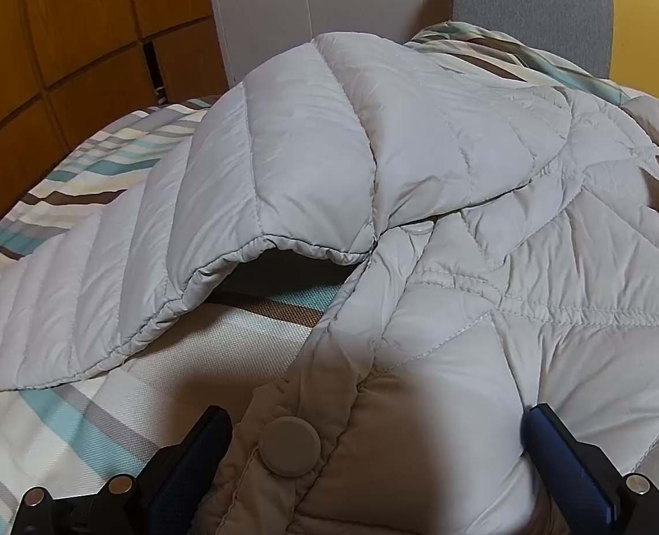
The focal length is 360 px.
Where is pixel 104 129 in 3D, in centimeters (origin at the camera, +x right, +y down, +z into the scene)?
(-34.9, -21.8, 43.9)

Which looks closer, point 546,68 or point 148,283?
point 148,283

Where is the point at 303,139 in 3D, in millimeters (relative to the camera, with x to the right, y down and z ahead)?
(-10, -45, 120)

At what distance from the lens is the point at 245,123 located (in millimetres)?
143

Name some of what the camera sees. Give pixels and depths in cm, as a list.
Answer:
- round snap [290, 446]: 8.6 cm
- jacket [582, 295]: 10.4 cm

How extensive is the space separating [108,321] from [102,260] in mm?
46

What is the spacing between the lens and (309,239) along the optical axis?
107mm

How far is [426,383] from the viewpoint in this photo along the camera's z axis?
9.4 centimetres

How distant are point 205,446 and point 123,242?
12.8cm

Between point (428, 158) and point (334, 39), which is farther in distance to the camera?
point (334, 39)

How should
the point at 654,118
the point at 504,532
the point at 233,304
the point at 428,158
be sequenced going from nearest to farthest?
the point at 504,532
the point at 428,158
the point at 233,304
the point at 654,118

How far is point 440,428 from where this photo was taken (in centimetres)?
8.5

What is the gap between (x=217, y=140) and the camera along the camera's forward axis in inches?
5.86

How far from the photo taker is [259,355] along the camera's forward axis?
0.134 meters

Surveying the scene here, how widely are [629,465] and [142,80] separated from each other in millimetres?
1352

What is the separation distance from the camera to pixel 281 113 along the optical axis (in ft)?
0.440

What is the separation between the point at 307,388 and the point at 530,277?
8.5cm

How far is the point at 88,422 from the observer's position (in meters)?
0.123
